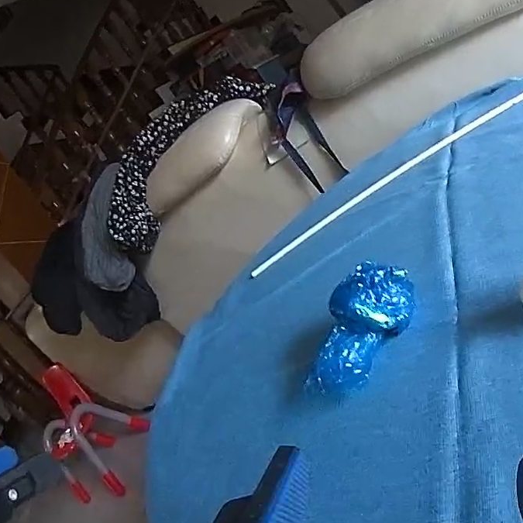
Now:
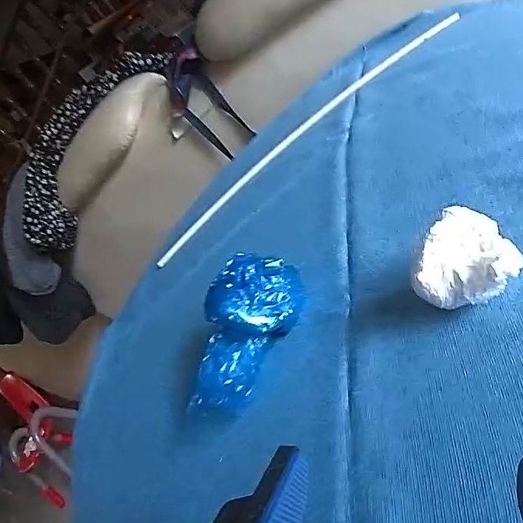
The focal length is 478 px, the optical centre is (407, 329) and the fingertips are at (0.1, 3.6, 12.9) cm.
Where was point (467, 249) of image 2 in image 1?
out of view
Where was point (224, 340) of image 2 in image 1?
[346, 331]
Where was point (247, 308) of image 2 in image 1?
[373, 306]
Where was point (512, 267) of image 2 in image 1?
out of view
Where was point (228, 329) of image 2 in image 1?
[353, 322]
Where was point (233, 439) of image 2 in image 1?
[344, 416]
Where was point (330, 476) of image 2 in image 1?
[440, 446]
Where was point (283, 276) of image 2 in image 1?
[403, 285]
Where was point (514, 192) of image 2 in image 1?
out of view
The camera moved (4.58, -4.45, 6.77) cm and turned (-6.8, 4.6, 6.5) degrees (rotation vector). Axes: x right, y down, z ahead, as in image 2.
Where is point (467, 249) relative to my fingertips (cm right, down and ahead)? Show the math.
Match in image 1: out of view, so can't triangulate
Estimated depth ~ 24.6 cm
Right of the camera = (x - centre x) * depth / focal length = (467 - 407) * 24.6 / 478 = 3.1 cm
Down from the camera = (y - centre y) * depth / focal length = (249 - 329) * 24.6 / 478 = -4.1 cm
From the fingertips = (right, down, depth) - fingertips = (3.1, -4.1, 24.6) - (0.1, 3.6, 12.9) = (3.0, -7.7, 11.7) cm
Is that point where the fingertips would close? no
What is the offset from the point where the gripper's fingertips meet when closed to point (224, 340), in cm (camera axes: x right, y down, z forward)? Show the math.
Match in image 1: (346, 331)
Lens distortion: too large to triangulate
Estimated depth ~ 32.3 cm
Right of the camera ~ -13.1 cm
Down from the camera ~ 0.8 cm
From the fingertips = (right, down, depth) - fingertips = (-13.1, 0.8, 32.3) - (0.1, 3.6, 12.9) = (-13.2, -2.8, 19.4) cm
Is that point where the fingertips would close? no
